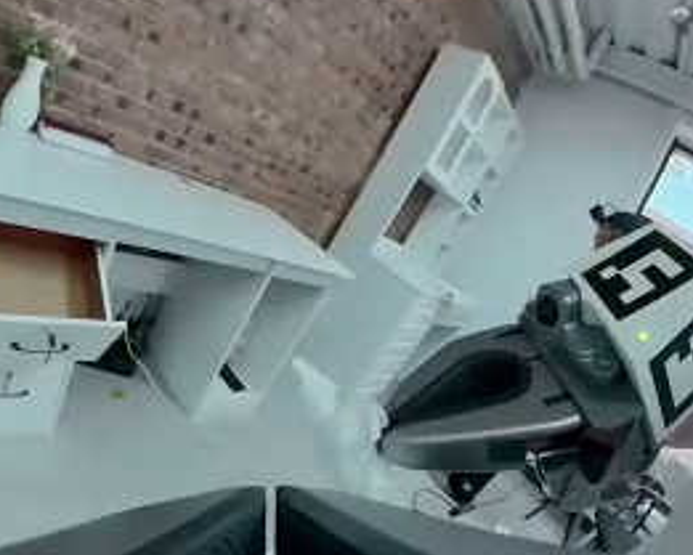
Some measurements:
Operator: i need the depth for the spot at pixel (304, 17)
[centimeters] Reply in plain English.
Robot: Maybe 155 centimetres.
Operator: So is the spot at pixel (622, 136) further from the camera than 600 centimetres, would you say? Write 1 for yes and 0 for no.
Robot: 0
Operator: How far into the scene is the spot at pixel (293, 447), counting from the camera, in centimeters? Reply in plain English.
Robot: Around 173 centimetres.
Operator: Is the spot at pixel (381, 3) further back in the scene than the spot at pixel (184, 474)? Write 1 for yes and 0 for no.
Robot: 1
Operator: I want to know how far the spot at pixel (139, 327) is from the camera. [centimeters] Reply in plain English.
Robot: 165 centimetres.
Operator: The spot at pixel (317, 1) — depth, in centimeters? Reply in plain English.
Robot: Depth: 155 centimetres.
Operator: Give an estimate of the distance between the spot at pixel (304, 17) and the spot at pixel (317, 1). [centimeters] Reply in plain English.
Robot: About 10 centimetres, straight-line.
